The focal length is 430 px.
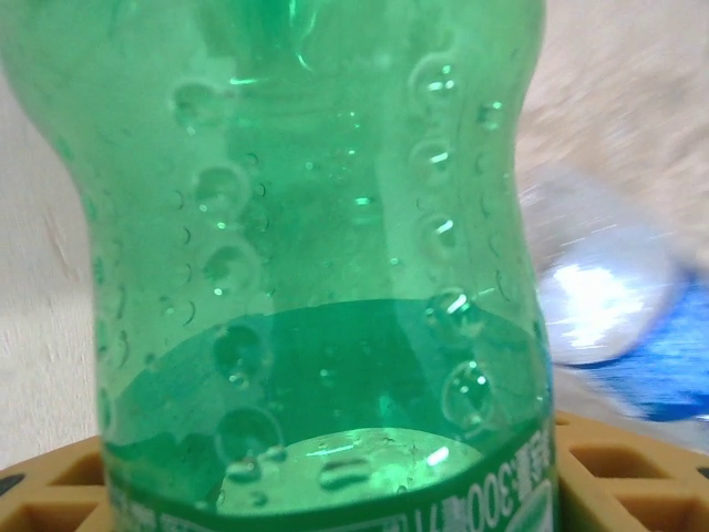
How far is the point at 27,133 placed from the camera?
139 millimetres

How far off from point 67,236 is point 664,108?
25.2 centimetres

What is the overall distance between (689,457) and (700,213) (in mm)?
185

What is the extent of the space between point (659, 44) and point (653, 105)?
0.092 ft

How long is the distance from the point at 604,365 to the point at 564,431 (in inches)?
3.00

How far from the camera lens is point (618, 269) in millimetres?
190

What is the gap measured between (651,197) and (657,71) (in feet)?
0.19

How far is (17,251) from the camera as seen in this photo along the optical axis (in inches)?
5.44

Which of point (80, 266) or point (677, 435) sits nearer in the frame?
point (80, 266)

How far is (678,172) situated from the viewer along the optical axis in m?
0.20

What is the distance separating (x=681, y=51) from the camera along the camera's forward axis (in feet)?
0.65

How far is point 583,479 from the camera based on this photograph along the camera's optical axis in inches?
2.36

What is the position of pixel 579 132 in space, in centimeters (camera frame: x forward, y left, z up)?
(18.6, -10.0, 5.7)

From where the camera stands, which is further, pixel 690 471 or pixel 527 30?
pixel 527 30

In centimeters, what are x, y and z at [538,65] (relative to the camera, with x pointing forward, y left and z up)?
(18.2, -8.0, 8.4)

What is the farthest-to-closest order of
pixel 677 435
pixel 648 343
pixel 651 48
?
pixel 651 48
pixel 677 435
pixel 648 343

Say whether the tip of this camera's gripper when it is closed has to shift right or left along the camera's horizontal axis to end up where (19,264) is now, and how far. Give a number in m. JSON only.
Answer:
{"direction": "left", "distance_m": 0.108}

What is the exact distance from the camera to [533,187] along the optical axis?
18.1cm

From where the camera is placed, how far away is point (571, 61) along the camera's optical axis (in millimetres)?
185

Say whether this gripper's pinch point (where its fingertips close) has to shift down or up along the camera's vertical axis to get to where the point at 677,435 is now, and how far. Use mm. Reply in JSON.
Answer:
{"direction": "down", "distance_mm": 35}

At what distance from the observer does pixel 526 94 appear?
0.592 feet

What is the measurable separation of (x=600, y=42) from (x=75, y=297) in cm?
23.4

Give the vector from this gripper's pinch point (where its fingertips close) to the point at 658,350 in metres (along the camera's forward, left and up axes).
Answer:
(0.035, -0.092, 0.008)

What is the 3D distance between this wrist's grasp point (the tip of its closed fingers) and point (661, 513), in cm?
5.5

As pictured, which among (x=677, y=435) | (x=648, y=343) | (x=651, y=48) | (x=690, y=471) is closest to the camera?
(x=690, y=471)

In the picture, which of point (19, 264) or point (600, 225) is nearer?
point (19, 264)

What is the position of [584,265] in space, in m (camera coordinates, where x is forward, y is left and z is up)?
(0.186, -0.102, -0.001)
